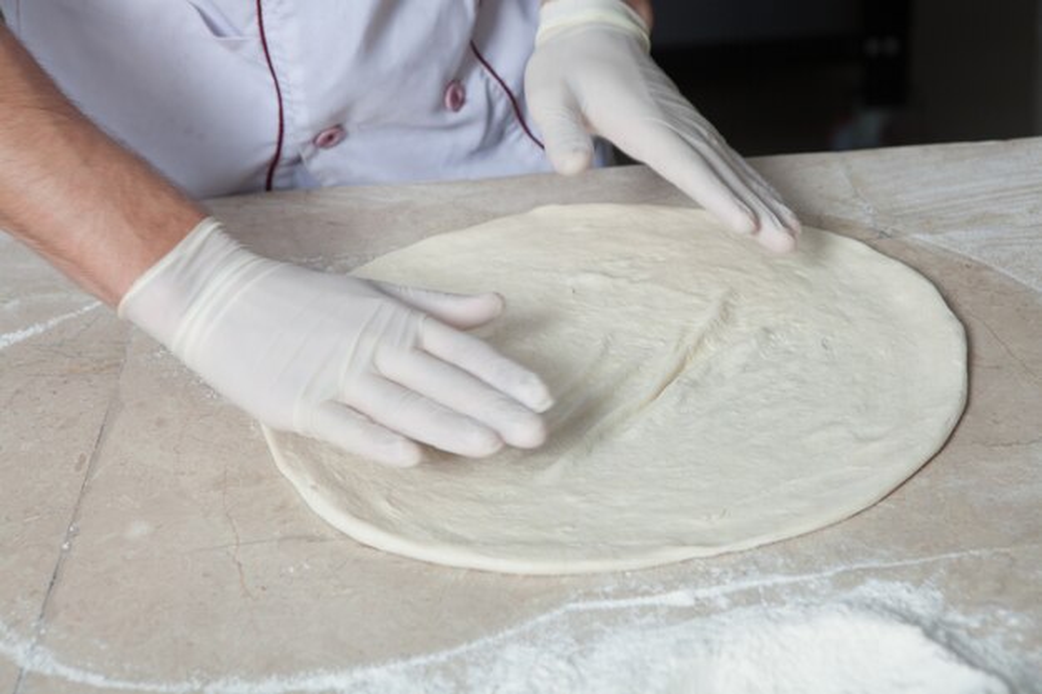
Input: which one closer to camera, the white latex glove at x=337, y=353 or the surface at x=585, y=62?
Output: the white latex glove at x=337, y=353
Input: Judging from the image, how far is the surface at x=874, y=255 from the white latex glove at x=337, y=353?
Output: about 324 mm
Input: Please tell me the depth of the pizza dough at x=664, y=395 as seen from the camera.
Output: about 980 mm
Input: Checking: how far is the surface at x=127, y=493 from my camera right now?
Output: about 946 mm
